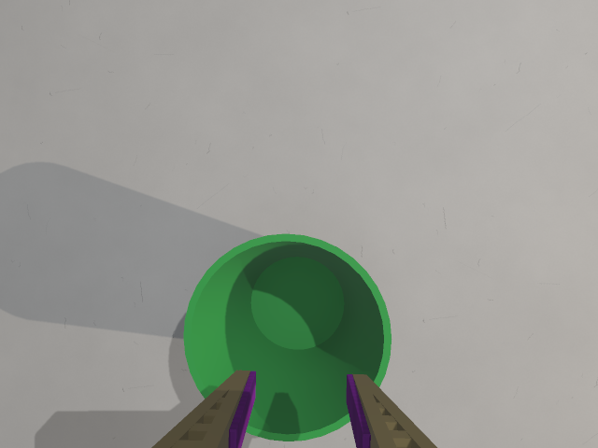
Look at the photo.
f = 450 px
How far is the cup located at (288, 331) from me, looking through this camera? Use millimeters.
256 millimeters
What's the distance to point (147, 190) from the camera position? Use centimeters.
26.4 centimeters
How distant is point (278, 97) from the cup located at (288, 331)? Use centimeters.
13.5 centimeters
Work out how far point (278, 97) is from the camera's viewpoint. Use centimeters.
25.9 centimeters
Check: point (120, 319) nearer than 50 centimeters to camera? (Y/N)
Y
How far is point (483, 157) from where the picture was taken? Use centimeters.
25.2 centimeters
